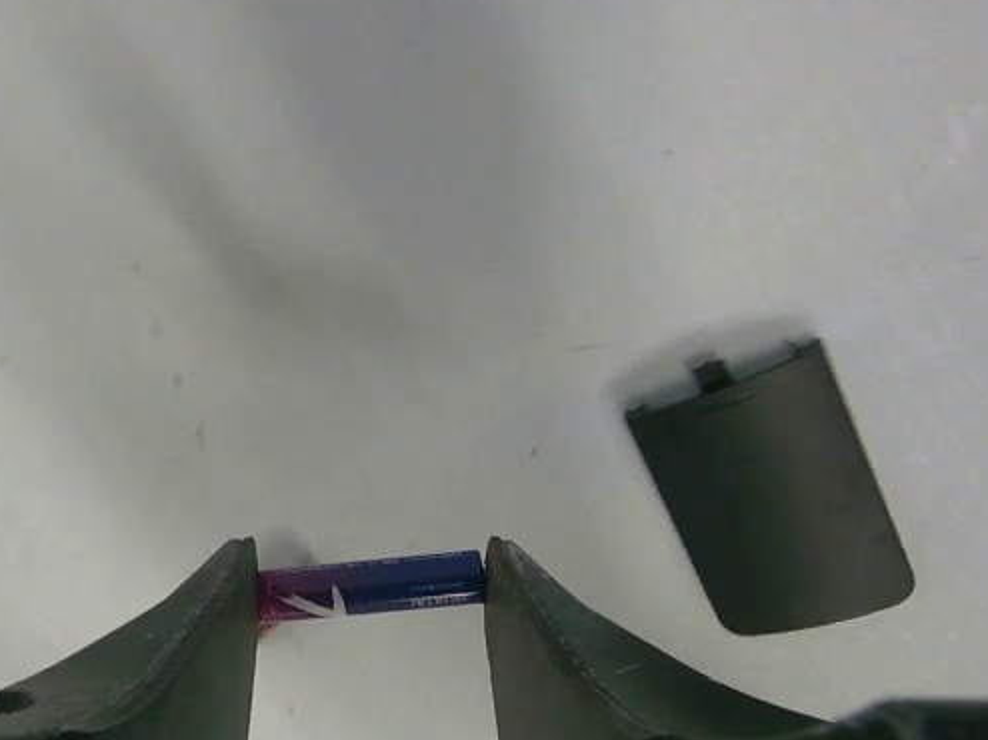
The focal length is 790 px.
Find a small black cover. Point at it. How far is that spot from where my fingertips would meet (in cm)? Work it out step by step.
Where the fingertips would meet: at (374, 562), depth ≈ 14.9 cm
Small black cover: at (757, 463), depth ≈ 15.4 cm
Ahead = object depth − fingertip depth = 15.4 − 14.9 = 0.5 cm
Right of the fingertips ≈ 7.6 cm
Down from the fingertips ≈ -1.9 cm
Distance = √(ahead² + right² + down²) = √(0.5² + 7.6² + (-1.9)²) = 7.8 cm
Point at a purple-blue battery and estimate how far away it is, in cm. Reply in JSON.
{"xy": [423, 579], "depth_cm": 14.9}
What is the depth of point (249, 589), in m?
0.130
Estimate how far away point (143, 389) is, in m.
0.208
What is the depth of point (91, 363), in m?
0.212
